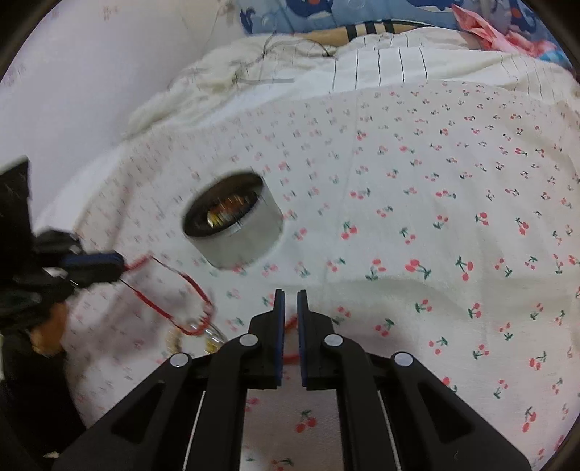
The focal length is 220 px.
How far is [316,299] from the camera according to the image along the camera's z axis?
154 millimetres

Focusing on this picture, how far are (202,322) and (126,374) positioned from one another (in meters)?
0.12

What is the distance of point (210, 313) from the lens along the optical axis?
18.8 cm

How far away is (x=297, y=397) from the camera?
12.2cm

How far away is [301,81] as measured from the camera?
448mm

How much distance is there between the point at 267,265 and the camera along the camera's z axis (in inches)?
7.75

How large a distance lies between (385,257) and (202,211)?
7.73 inches

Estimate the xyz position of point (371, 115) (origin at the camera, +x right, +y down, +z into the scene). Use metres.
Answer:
(0.115, -0.183, 0.268)

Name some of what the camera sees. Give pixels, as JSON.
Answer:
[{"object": "pearl bracelet", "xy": [210, 341]}]

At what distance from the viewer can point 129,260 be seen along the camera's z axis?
302 mm

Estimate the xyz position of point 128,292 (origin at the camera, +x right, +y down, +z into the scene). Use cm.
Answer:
(-23.5, 7.2, 25.3)

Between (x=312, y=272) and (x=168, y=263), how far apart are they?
188 mm

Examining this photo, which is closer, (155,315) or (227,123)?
(155,315)

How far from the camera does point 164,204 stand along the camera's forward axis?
33.9 centimetres

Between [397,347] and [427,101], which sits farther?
[427,101]

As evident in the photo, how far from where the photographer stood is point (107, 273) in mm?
110

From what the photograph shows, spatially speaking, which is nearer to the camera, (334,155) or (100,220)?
(334,155)

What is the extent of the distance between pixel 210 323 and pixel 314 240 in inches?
4.69
